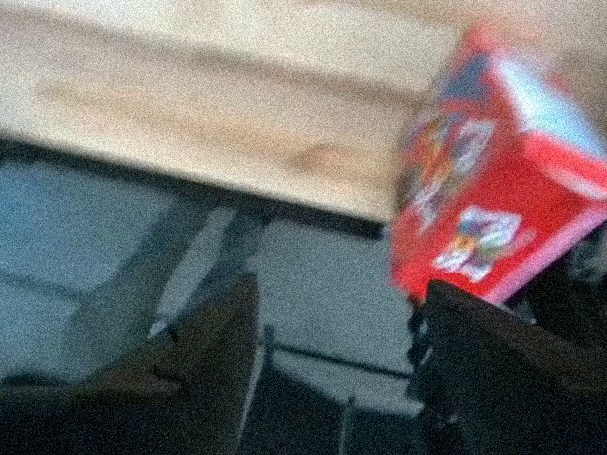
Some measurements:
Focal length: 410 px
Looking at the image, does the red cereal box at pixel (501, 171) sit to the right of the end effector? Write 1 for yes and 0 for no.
1
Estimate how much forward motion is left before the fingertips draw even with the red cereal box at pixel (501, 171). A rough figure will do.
25 millimeters
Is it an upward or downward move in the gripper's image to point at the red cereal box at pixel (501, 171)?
up
